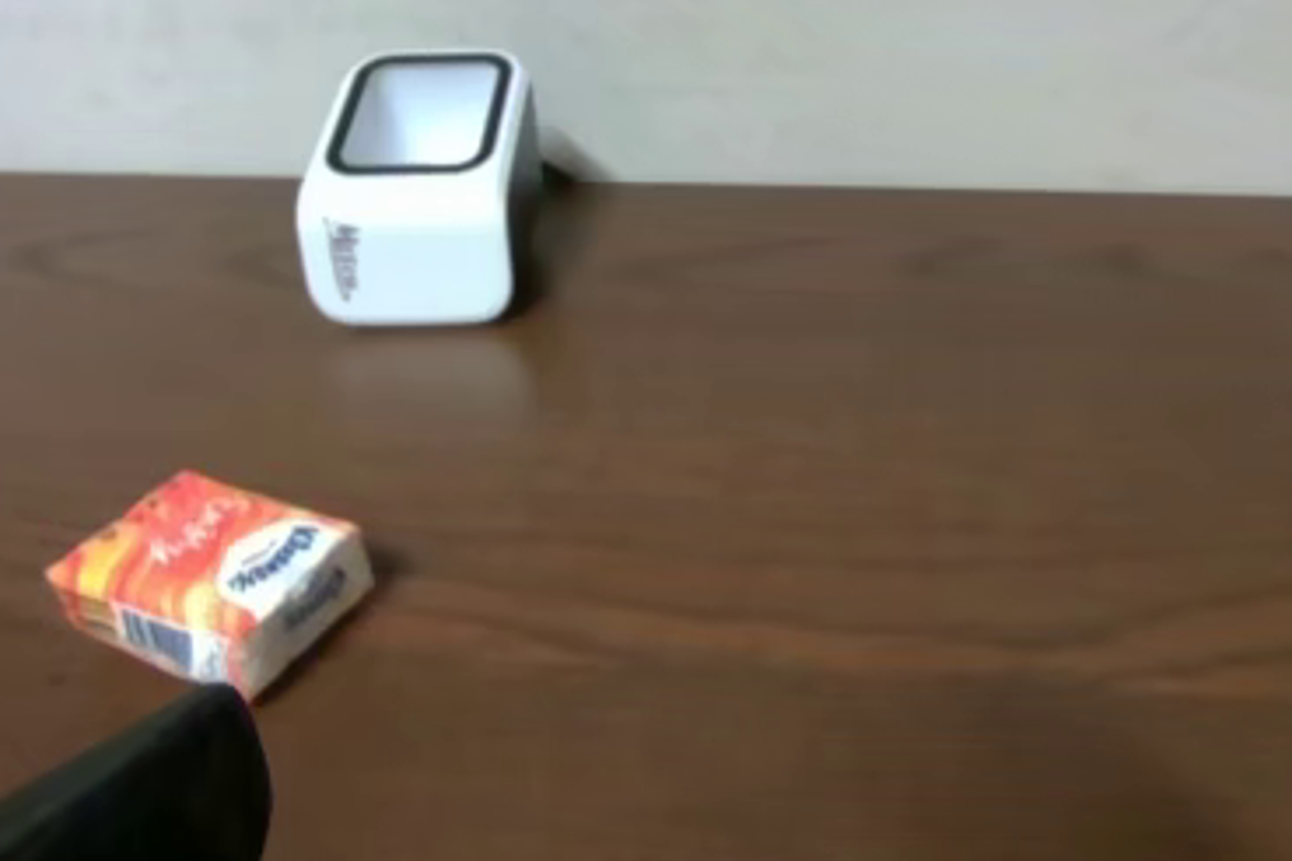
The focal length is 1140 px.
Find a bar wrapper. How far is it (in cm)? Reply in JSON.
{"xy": [218, 575], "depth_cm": 31.1}
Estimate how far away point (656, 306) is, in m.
0.499
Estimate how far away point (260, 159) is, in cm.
63.1
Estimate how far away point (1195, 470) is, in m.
0.391
